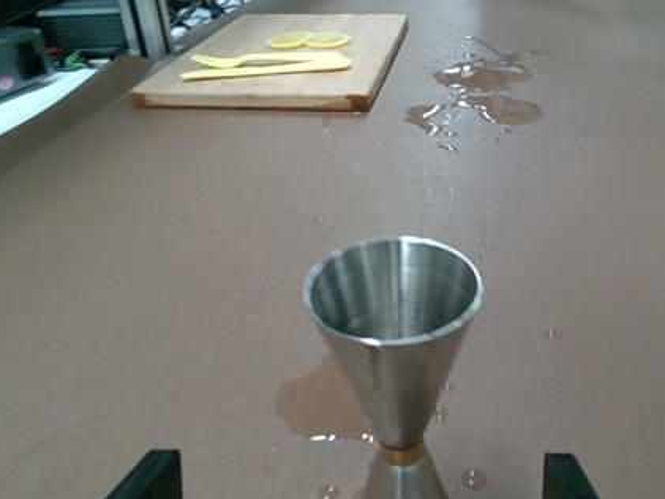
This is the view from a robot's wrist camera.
### I'd like to know the distance between the point at (29, 111) and the point at (596, 0).
[A] 17.7 inches
[B] 32.2 inches
[B]

### Tell me the distance between the camera and the point at (515, 93).
[A] 12.9 inches
[B] 23.6 inches
[C] 7.0 inches
[B]

### Who is nearer to the camera, the point at (29, 111) or the point at (455, 210)?
[A] the point at (455, 210)
[B] the point at (29, 111)
[A]

### Could you work out the distance between the point at (455, 210) and the point at (471, 416)?
[A] 3.9 inches
[B] 7.1 inches
[B]

### Let me check the distance from the point at (474, 185) to the point at (56, 90).
[A] 10.6 inches
[B] 38.0 inches
[C] 20.0 inches
[C]

### which one closer to camera, the point at (596, 0) or the point at (56, 90)?
[A] the point at (596, 0)
[B] the point at (56, 90)
[B]

### the depth at the point at (474, 185)?
[A] 11.5 inches
[B] 7.5 inches
[C] 4.9 inches
[D] 17.6 inches
[D]

